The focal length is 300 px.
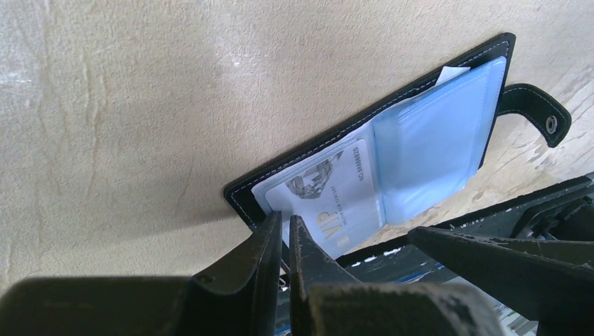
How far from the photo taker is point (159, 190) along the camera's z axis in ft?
0.39

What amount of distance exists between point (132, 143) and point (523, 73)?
0.21 metres

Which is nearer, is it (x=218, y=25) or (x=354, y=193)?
(x=218, y=25)

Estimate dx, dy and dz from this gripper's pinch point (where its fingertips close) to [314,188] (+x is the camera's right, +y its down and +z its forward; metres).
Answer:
(0.014, -0.015, 0.001)

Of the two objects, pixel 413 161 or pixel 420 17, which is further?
pixel 413 161

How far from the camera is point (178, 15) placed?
8.5cm

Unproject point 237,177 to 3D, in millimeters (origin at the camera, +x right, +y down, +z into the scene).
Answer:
(-28, 3, 133)

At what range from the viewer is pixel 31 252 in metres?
0.11

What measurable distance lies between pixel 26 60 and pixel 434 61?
0.488ft

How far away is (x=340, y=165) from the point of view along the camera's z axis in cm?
14.8

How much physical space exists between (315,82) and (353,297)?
0.327 ft

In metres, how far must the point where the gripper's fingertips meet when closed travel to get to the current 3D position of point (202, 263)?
0.05

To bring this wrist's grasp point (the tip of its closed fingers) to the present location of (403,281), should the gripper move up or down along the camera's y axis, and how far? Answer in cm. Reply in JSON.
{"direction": "down", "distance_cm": 8.7}

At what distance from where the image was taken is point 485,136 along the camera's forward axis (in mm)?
180

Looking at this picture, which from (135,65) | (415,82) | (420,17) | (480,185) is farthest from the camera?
(480,185)

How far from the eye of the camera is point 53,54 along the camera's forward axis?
79mm

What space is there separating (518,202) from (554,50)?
205 millimetres

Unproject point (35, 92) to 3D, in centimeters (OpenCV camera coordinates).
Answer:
(-7.4, -2.2, 8.2)

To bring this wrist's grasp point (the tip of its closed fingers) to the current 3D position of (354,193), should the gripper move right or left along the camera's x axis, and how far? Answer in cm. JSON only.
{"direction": "right", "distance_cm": 3.7}

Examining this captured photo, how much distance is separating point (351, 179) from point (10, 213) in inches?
5.42

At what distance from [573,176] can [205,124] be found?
1.421 feet

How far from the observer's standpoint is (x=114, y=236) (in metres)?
0.12

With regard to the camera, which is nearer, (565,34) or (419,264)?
(565,34)

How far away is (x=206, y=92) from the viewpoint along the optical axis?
103mm

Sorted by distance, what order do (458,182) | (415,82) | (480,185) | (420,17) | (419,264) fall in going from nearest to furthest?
(420,17)
(415,82)
(458,182)
(480,185)
(419,264)

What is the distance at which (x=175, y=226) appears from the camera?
135 millimetres

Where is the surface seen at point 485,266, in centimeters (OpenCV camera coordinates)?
(8.4, 4.4, 13.6)
